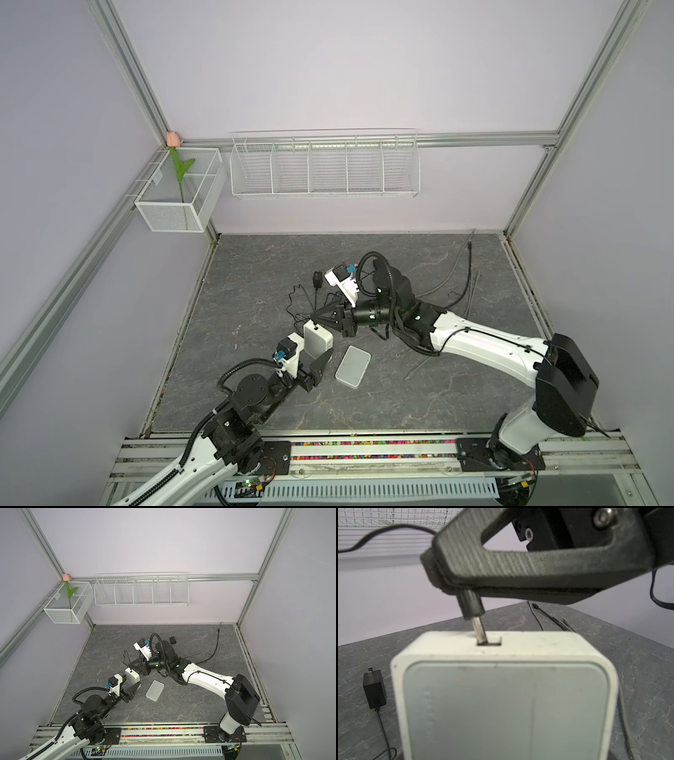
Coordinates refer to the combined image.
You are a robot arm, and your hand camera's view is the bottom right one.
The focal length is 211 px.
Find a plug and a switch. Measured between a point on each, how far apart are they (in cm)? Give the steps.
Plug: at (470, 605), depth ≈ 7.4 cm
Switch: at (505, 722), depth ≈ 6.7 cm
Offset in the image plane ≈ 3.8 cm
Depth offset = 7.4 - 6.7 = 0.7 cm
Distance = √(offset in the image plane² + depth offset²) = √(3.8² + 0.7²) = 3.9 cm
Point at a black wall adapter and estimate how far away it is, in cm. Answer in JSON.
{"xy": [373, 688], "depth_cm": 35.0}
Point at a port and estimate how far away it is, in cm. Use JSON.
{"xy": [490, 641], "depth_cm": 7.3}
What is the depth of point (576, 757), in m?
0.070
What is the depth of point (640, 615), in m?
0.688
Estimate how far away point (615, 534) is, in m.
0.079
